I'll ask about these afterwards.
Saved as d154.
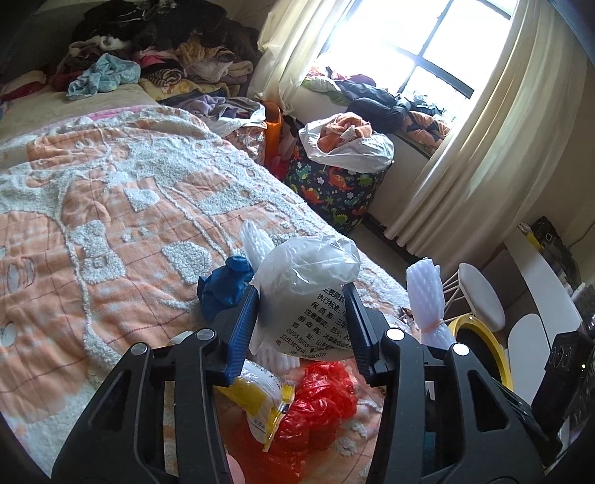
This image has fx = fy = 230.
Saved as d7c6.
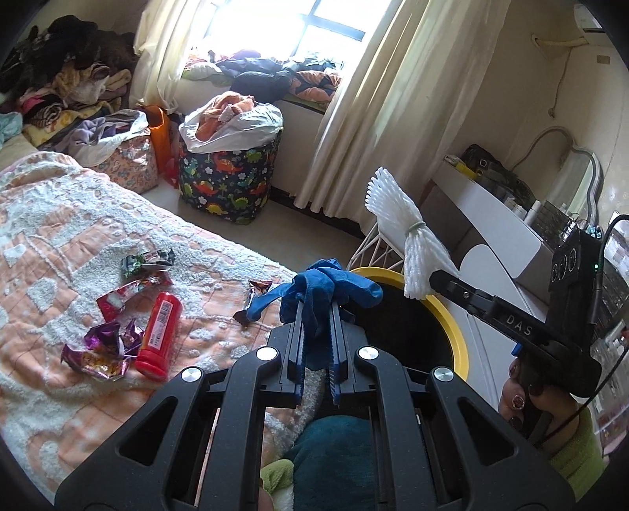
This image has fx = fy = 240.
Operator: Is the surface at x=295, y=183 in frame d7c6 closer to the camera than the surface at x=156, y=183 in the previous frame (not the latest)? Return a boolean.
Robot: False
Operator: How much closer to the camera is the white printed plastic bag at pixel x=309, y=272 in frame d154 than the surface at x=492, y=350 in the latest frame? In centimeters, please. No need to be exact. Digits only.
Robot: 37
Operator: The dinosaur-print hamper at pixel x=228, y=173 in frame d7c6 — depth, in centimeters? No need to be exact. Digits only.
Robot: 103
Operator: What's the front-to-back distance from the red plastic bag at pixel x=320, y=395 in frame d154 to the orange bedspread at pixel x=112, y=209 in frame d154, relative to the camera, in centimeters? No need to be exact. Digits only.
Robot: 7
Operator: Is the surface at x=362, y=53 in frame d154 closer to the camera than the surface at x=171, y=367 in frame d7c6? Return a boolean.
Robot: False
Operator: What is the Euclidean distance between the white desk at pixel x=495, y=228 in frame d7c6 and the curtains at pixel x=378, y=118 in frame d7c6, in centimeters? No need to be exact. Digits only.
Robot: 81
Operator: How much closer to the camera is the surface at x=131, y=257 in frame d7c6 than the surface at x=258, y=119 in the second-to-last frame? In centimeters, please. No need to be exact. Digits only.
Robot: 98
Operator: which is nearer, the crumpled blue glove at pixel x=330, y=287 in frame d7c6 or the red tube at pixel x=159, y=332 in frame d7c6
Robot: crumpled blue glove
